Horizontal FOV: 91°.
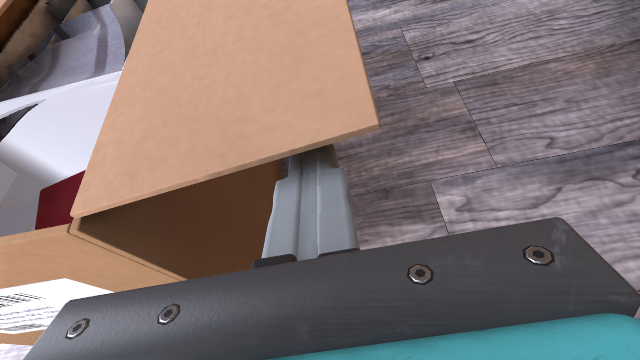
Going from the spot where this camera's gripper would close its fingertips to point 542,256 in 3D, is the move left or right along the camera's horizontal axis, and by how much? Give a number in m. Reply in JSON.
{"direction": "right", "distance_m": 0.041}

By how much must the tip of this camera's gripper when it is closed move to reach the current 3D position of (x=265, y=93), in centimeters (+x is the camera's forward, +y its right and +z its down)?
(-2.7, -2.0, -2.4)

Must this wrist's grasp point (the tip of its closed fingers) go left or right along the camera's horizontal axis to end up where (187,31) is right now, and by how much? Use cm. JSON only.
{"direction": "left", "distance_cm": 7.2}

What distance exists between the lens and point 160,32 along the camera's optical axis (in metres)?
0.186

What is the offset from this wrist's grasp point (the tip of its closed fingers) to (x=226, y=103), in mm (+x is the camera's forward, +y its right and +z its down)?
(-22, -37, -22)

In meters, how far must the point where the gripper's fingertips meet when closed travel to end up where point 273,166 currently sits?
0.328

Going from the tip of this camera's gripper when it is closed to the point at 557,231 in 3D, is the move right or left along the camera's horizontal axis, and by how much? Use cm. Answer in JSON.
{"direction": "right", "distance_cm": 4.7}

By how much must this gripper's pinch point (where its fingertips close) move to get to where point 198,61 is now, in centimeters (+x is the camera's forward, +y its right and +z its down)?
(0.3, -5.8, -4.8)

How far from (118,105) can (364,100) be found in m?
0.130

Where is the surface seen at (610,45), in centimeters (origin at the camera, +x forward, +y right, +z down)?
(51.5, 47.7, -22.1)

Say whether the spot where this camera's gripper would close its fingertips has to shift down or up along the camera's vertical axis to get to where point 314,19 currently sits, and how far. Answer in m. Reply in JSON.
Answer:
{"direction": "up", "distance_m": 0.061}

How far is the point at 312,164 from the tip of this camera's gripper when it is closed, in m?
0.025

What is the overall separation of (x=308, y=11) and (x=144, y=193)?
0.349 feet

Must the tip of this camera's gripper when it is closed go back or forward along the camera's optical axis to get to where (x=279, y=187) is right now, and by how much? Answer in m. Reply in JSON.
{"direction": "back", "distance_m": 0.034}

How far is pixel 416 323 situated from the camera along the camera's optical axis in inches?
1.99

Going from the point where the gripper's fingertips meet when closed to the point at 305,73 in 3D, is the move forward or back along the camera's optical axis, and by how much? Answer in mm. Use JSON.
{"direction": "back", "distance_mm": 29}

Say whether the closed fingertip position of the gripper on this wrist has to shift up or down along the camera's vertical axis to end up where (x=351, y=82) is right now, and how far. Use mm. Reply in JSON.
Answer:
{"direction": "up", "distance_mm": 25}

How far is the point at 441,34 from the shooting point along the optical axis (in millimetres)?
608

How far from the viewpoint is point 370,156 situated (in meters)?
0.495

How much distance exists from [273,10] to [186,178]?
0.096 metres
